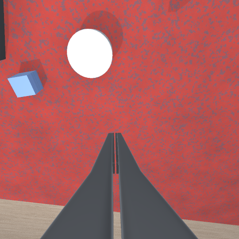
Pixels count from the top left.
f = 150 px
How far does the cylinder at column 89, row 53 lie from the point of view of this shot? Approximately 179 millimetres.
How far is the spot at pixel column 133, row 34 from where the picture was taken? The camera is 200 millimetres from the spot at pixel column 133, row 34.
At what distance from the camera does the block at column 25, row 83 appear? 199 millimetres from the camera.
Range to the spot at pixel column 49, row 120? 265 millimetres from the camera.
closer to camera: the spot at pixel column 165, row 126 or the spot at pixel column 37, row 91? That's the spot at pixel column 37, row 91.
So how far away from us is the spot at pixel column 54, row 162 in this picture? It's roughly 323 millimetres from the lens.
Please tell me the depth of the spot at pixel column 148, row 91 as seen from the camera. Maybe 244 millimetres.
